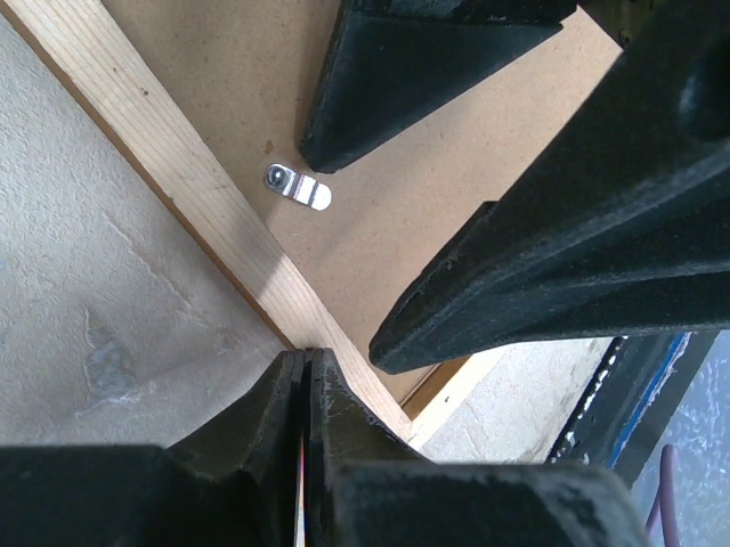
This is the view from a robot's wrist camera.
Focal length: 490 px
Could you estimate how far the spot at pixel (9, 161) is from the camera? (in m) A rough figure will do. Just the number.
0.11
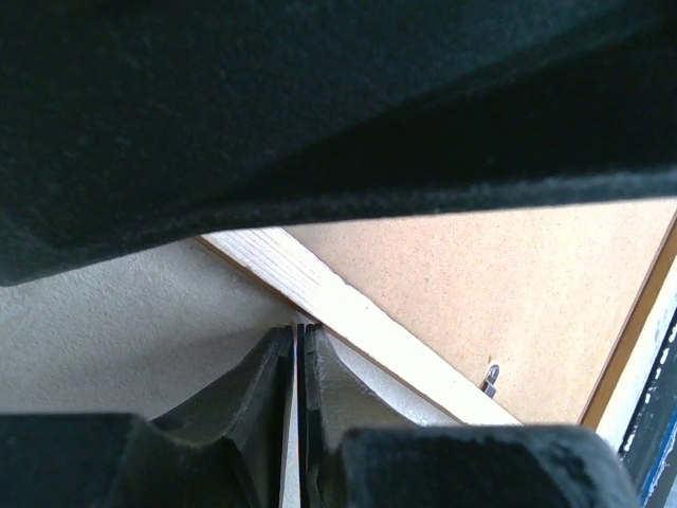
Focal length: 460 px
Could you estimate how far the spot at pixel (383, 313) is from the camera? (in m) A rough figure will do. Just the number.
0.15
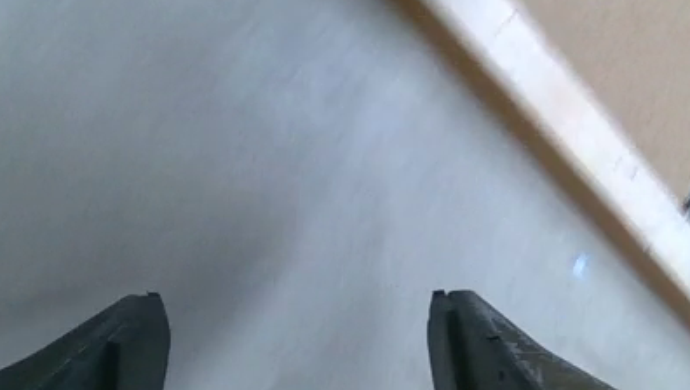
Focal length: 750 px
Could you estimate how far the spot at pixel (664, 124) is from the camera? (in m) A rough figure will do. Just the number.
0.21
